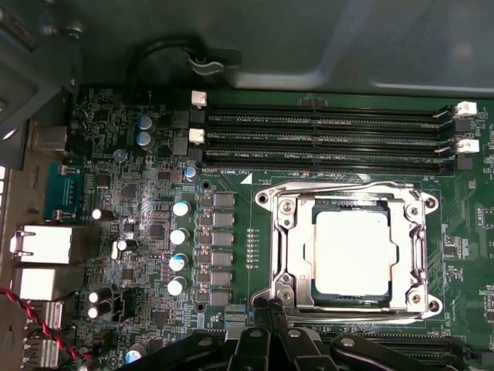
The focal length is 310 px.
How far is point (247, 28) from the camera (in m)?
0.132
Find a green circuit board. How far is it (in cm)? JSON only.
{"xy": [140, 187], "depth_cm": 17.2}
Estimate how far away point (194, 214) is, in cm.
17.0
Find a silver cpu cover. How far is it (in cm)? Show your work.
Position in the image: (349, 246)
Edge pixels: (272, 252), (426, 252)
Span in the image = 426 - 272 = 154 px
True span ≈ 8.3 cm
Depth = focal length * true span / span in the image = 310 * 8.3 / 154 = 16.7 cm
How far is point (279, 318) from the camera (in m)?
0.128
